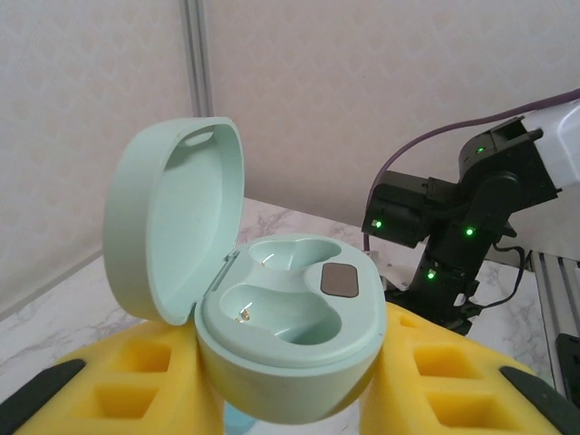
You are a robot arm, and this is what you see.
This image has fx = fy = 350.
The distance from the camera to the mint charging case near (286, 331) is 7 cm.
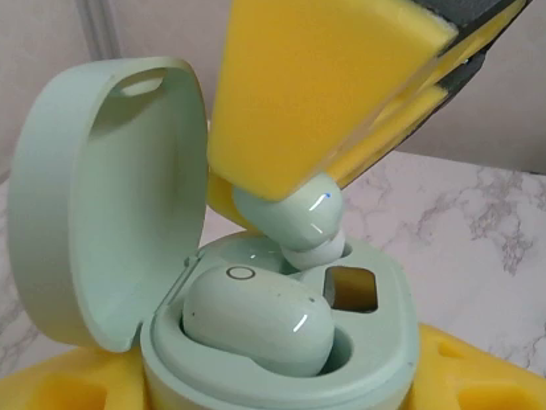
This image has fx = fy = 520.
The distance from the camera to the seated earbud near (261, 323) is 6 cm.
